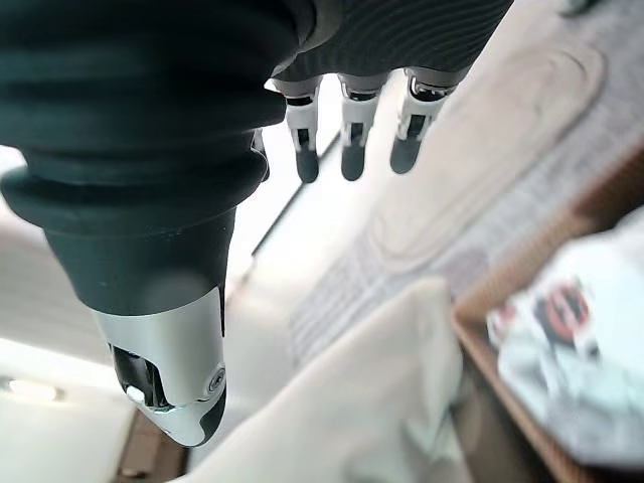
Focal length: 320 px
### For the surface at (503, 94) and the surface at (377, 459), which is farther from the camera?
surface at (503, 94)

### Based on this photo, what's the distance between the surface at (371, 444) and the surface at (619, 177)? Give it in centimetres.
41.5

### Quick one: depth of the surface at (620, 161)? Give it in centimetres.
35.9

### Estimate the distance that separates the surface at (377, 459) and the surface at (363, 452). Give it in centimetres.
1.6

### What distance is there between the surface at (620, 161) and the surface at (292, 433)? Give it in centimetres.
49.2

